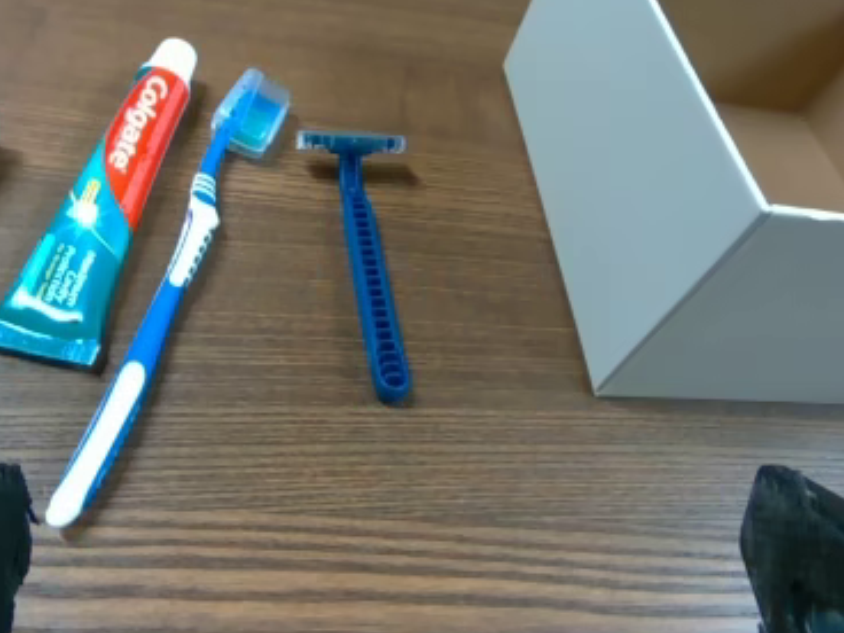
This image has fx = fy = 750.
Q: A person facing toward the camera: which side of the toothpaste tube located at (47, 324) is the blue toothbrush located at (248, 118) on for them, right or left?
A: left
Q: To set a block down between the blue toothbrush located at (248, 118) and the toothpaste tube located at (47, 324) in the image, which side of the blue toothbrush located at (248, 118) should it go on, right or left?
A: left
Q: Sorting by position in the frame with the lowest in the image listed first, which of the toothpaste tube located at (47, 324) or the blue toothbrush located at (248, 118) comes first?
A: the toothpaste tube
